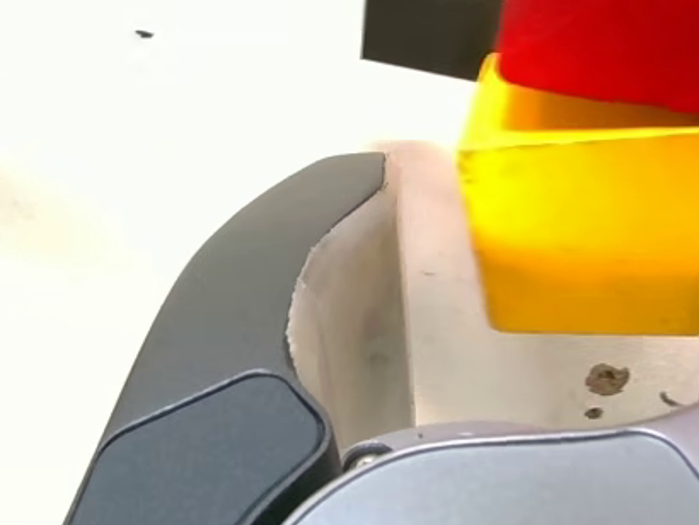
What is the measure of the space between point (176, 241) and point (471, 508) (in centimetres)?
15.4

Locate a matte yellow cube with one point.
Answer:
[597, 230]

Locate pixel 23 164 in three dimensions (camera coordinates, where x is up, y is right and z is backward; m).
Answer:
(0.028, -0.093, -0.194)

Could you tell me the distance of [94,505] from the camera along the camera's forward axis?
0.218ft

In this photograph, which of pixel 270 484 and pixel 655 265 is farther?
pixel 655 265

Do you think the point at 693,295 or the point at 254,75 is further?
the point at 254,75

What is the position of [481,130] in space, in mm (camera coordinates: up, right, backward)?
(21, 21, -105)

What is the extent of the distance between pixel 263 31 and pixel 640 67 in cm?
8.6

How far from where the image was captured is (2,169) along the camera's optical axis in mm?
198

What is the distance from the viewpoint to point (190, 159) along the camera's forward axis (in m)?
0.174

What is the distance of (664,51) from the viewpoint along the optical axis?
0.277 feet

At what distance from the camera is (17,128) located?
186 millimetres

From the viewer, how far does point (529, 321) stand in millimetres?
118

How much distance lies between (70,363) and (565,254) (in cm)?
20.2

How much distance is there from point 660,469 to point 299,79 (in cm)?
11.7

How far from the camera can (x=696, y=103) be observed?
0.285 feet

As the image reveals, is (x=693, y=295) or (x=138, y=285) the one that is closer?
(x=693, y=295)

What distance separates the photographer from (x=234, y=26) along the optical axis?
14.7 centimetres
